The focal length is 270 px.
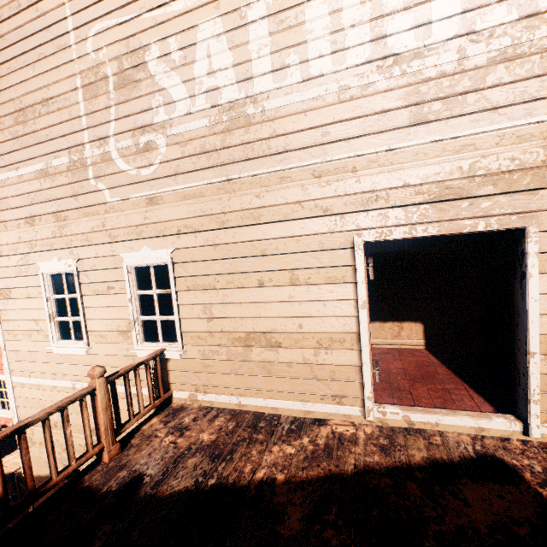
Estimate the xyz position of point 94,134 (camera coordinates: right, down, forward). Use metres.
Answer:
(-2.88, -2.23, 4.39)

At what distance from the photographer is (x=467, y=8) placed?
2.77 metres

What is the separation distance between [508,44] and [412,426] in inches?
166

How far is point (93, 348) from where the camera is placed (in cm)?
490

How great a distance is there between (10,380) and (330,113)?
781 centimetres

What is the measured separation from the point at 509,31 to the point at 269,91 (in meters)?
2.50

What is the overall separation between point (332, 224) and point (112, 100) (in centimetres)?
391

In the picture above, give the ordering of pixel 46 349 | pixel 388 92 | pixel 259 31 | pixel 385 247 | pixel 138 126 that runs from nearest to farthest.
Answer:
pixel 388 92 < pixel 259 31 < pixel 138 126 < pixel 46 349 < pixel 385 247

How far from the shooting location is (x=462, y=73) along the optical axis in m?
2.84

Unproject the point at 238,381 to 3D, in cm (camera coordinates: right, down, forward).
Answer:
(-51, 160, 405)

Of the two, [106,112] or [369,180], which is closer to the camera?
[369,180]

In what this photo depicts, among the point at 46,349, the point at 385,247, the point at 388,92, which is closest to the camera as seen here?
the point at 388,92

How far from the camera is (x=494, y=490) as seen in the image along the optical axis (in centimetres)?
245

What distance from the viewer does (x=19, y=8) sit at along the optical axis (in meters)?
4.59

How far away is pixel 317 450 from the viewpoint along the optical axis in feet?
10.2

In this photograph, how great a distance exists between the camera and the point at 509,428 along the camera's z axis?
303cm

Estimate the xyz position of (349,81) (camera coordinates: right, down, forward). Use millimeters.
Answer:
(883, -2216, 3158)

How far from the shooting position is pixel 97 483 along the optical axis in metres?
2.93

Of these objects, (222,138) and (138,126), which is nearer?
(222,138)

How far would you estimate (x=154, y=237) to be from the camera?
424cm

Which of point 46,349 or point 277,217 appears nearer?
point 277,217

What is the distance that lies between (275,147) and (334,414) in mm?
3585

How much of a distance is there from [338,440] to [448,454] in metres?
1.14
